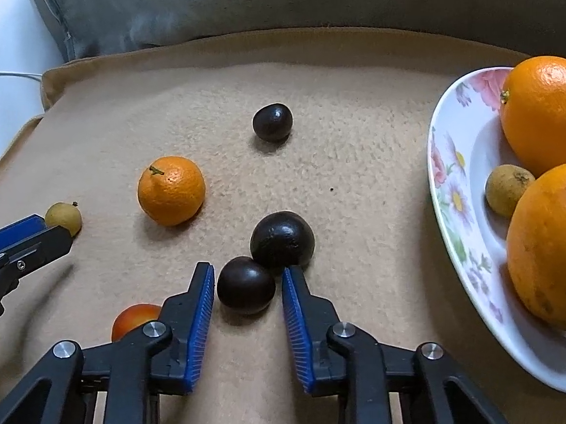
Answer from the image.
1. Which way must the camera pan, right or left, for the floral plate at (x=466, y=226) to arrive at the middle of the frame?
right
2. With a dark bar growing down from the image's top, would the dark plum stay uncovered longer than the mandarin at (x=171, y=191)?
yes
3. Picture a shutter sliding up over the image from the bottom. Which gets covered first: the mandarin at (x=171, y=191) or the dark plum?
the dark plum
